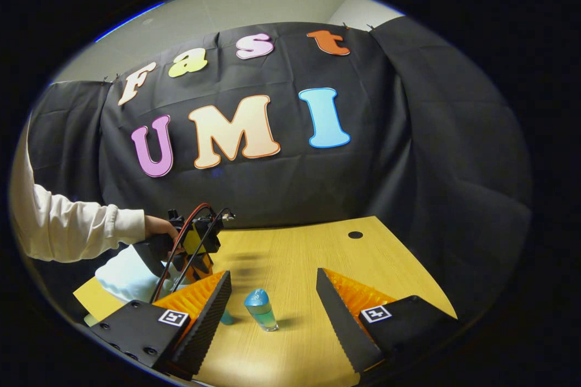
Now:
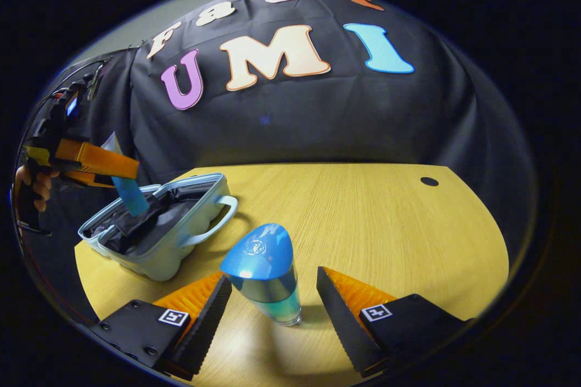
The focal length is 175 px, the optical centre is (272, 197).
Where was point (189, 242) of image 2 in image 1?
hidden
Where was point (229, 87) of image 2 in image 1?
[196, 164]
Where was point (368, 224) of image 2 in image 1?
[308, 276]
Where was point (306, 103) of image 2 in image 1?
[259, 182]
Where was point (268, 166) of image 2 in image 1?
[230, 232]
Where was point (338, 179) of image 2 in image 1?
[286, 243]
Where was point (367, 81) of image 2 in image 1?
[308, 159]
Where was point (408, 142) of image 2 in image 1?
[341, 204]
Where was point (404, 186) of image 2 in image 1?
[334, 242]
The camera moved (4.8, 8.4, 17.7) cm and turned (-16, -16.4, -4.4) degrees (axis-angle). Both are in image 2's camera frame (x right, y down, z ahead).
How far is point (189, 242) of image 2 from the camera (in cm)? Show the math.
Match in image 1: hidden, so can't triangulate
Estimated depth ≈ 25.8 cm
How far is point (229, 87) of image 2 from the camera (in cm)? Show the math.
Match in image 1: (196, 164)
Lens distortion: too large to triangulate
Estimated depth ≈ 51.1 cm
